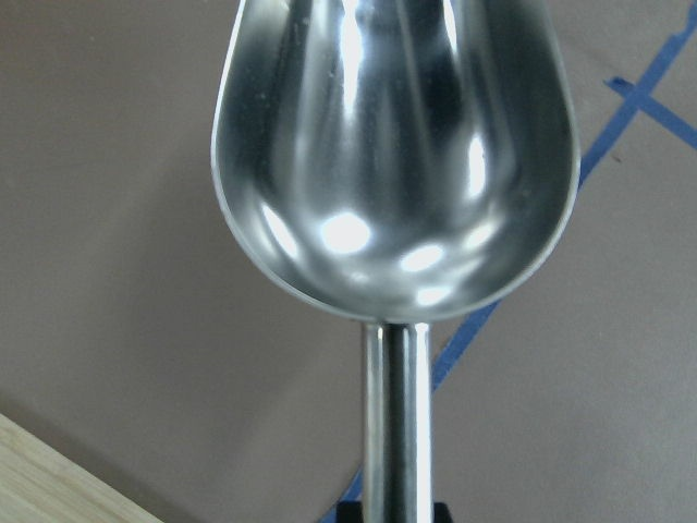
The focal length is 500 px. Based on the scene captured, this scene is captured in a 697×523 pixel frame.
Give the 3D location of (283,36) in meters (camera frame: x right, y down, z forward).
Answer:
(-0.019, -0.065, 0.147)

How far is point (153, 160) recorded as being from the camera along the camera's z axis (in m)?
0.29

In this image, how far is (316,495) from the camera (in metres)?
0.28

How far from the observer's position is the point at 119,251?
0.945 ft

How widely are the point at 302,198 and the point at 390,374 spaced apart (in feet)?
0.18

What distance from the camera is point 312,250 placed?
0.14 m

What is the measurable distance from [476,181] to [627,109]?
0.708 feet

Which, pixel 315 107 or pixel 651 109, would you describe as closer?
pixel 315 107

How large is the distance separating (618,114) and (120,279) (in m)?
0.31

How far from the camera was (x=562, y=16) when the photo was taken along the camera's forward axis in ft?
1.00

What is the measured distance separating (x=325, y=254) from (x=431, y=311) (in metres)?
0.03

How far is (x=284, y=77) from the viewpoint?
0.15m

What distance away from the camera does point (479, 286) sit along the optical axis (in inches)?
5.23

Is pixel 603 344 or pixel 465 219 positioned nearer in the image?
pixel 465 219

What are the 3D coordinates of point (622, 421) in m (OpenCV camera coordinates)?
(0.155, 0.092, 0.287)

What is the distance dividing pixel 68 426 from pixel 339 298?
23.1 centimetres

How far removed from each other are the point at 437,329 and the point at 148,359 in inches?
6.48

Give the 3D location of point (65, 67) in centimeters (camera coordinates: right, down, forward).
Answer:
(-16.7, -11.4, 29.6)

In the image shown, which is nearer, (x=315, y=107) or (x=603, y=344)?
(x=315, y=107)

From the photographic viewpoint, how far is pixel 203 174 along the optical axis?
0.29 metres

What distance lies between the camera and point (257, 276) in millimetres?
289
